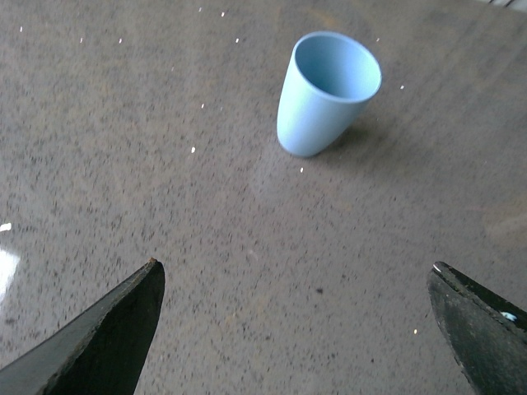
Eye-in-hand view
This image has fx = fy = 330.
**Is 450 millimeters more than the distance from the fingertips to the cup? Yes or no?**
Yes

